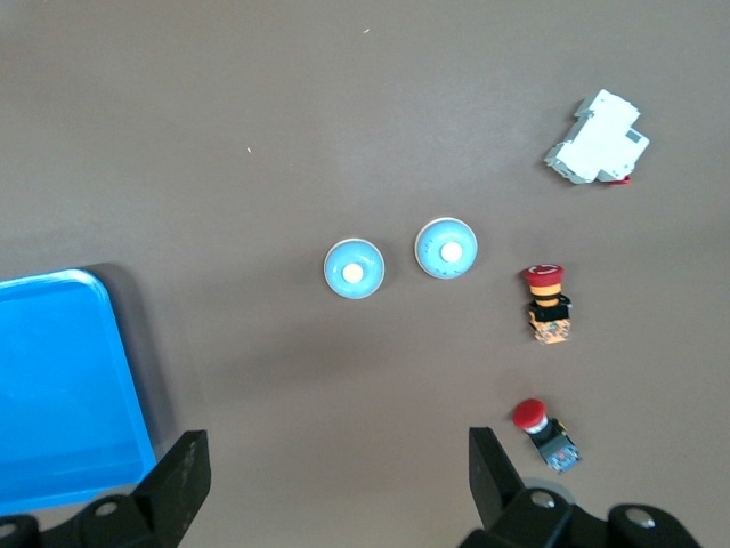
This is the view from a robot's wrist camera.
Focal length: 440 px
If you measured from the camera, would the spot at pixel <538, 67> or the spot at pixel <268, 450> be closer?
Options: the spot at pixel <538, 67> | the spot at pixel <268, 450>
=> the spot at pixel <538, 67>
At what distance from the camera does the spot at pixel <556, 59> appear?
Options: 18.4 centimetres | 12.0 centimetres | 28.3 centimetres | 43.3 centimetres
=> 43.3 centimetres
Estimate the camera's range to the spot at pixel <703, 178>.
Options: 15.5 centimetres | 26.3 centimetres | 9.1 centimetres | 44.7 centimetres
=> 44.7 centimetres
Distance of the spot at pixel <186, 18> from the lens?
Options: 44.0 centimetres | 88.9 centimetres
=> 44.0 centimetres
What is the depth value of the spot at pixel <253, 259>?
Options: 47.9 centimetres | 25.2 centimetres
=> 47.9 centimetres
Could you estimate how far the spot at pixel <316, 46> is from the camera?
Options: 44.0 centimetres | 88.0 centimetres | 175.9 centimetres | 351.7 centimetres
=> 44.0 centimetres
